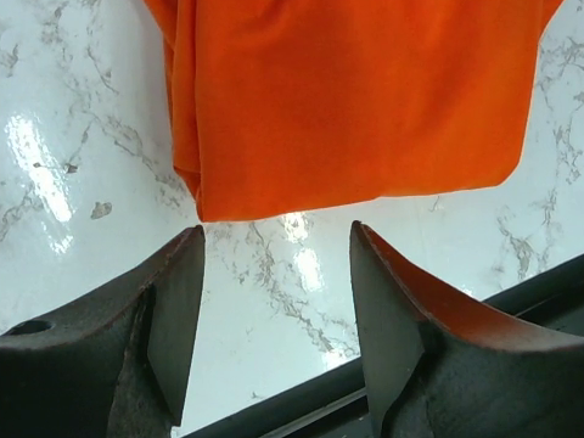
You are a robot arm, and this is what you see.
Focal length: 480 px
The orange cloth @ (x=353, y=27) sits 11.0 cm from the gripper's fingertips.
